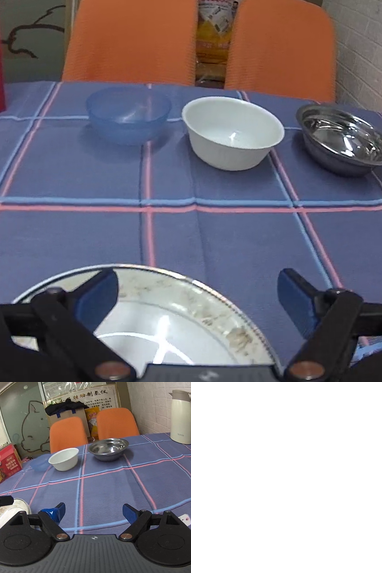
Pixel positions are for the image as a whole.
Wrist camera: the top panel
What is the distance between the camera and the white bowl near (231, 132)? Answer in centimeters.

Roughly 41 cm from the viewpoint.

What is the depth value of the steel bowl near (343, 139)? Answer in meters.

About 0.43 m.

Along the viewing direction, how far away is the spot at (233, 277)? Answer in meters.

The camera is 0.26 m from the spot at (233, 277).

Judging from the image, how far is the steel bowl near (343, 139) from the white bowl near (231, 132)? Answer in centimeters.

My estimate is 16 cm.

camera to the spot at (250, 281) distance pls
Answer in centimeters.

The camera is 26 cm from the spot at (250, 281).

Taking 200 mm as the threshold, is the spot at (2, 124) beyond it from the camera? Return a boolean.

true

